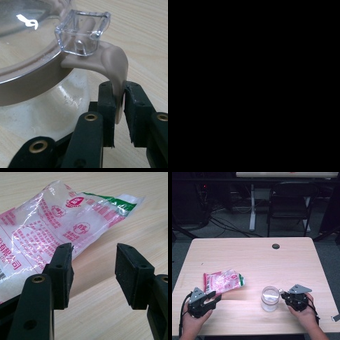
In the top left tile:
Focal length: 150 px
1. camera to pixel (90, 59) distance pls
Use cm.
7.5 cm or so.
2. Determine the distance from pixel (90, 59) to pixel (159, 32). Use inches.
Best guess: 7.1 in.
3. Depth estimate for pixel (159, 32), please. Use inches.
About 8.1 in from the camera.
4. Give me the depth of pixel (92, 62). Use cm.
Roughly 7.4 cm from the viewpoint.
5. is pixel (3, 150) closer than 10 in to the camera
yes
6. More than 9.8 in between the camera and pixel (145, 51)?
no
